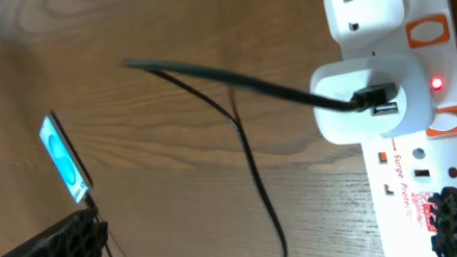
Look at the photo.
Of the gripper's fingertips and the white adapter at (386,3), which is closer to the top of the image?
the white adapter at (386,3)
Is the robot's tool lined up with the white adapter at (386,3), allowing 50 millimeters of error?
no
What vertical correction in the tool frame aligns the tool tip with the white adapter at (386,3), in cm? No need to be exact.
up: 4 centimeters
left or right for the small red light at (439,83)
right
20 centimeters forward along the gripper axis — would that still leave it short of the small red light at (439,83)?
no
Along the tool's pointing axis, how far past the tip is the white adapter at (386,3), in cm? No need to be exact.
about 13 centimeters
